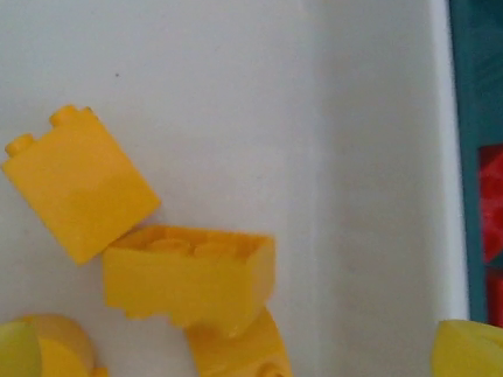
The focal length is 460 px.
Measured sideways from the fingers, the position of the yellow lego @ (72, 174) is 4.8 cm left.
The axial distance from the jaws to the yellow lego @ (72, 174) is 5.6 cm.
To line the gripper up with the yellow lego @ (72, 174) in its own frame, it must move 1.1 cm up.
